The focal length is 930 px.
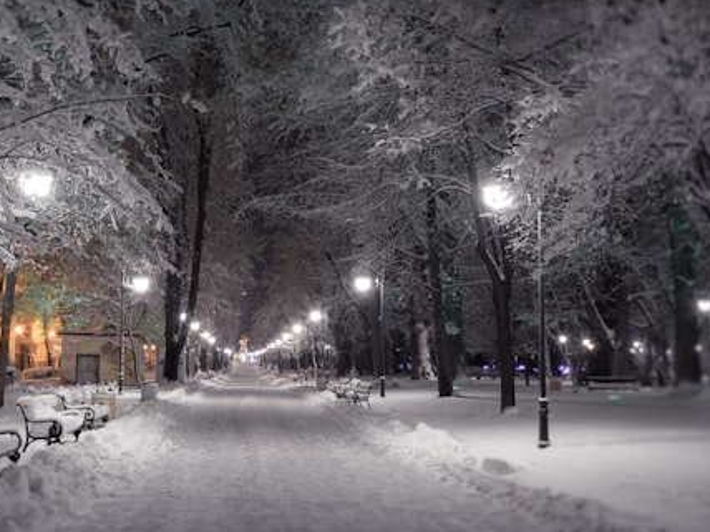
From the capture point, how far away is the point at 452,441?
17.1 metres

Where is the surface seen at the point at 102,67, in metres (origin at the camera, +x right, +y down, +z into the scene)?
(-5.56, -4.38, 19.85)

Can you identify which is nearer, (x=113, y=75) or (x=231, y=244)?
(x=113, y=75)

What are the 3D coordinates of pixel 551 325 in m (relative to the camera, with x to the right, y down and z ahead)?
(9.91, 3.03, 49.47)

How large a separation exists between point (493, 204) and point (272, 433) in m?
7.32

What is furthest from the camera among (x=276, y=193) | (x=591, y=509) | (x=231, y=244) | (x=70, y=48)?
(x=231, y=244)

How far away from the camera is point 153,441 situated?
18.7 metres

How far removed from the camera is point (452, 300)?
119ft

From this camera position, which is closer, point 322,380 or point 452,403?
point 452,403

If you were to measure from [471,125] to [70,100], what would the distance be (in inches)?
409

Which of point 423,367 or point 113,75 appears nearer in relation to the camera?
point 113,75

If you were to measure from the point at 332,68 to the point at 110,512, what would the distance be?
12.0m

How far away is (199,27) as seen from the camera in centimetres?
2649

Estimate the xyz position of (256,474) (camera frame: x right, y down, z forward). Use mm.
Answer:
(-1466, 3040, 13581)

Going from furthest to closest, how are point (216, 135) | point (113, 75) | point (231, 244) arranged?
1. point (231, 244)
2. point (216, 135)
3. point (113, 75)

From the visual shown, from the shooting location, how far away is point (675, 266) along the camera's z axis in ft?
99.9

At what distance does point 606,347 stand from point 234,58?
31.9 m

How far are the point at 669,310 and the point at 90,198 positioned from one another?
37645 millimetres

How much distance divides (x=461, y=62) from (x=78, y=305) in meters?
27.9

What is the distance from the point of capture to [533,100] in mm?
14405

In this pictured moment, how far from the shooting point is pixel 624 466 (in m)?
13.5

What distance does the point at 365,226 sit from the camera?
1180 inches

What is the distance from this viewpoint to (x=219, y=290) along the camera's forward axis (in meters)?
52.9
